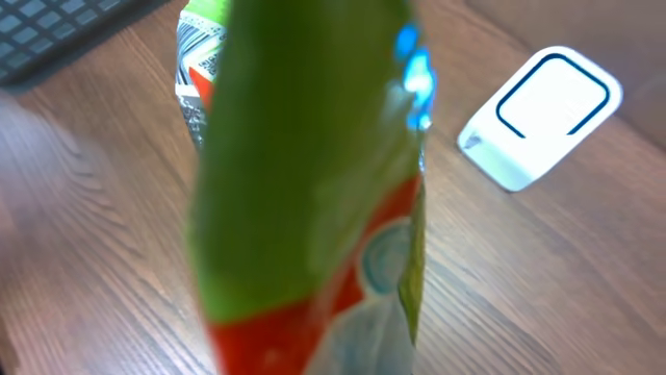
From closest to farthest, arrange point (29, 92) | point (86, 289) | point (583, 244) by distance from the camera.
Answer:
point (583, 244) < point (86, 289) < point (29, 92)

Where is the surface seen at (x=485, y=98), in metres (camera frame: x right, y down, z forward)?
(0.196, -0.111, 0.424)

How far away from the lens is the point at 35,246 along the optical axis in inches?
17.09

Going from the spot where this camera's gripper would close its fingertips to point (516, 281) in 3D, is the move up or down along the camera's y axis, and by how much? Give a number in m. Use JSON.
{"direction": "down", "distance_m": 0.068}

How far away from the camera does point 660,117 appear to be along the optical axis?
1.207 ft

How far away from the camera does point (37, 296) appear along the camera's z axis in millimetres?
414

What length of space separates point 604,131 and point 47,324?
70.4 centimetres

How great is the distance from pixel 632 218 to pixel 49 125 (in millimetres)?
759

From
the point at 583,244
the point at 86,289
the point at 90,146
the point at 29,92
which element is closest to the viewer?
the point at 583,244

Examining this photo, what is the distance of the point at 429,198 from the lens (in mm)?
396

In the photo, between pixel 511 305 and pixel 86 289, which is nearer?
pixel 511 305

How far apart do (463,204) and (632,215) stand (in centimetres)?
17.8

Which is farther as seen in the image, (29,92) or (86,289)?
(29,92)

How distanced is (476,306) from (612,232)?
0.170 m

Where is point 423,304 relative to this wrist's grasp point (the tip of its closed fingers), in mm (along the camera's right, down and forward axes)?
(101, 93, 268)

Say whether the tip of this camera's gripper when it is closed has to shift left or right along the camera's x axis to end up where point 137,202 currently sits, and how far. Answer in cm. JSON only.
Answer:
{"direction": "left", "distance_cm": 24.9}

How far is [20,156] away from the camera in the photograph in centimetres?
47.7

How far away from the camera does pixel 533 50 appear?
43.5 centimetres

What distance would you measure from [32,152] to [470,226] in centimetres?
59.9

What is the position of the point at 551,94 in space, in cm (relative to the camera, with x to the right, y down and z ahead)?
(22.1, -9.2, 33.4)

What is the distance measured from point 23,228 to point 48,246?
0.162ft

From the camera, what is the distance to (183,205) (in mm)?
426

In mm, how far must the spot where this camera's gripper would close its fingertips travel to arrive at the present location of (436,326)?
306

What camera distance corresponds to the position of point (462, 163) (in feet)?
1.325

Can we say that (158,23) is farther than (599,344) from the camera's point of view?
Yes

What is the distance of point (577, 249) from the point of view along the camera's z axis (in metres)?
0.362

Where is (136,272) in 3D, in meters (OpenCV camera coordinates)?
(-0.235, 0.105, 0.408)
